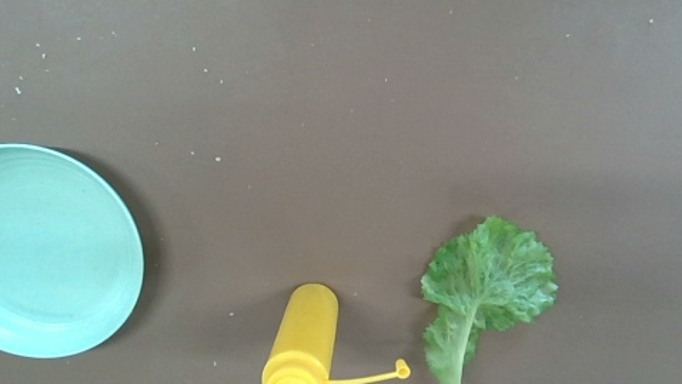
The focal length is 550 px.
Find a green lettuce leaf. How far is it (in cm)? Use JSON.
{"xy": [490, 279], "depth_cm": 50.3}
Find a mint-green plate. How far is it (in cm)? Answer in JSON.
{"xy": [30, 247], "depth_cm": 50.4}
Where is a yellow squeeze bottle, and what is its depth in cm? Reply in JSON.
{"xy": [296, 371], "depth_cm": 37.9}
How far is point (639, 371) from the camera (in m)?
0.552
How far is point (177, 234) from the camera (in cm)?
50.8
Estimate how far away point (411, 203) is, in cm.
50.6
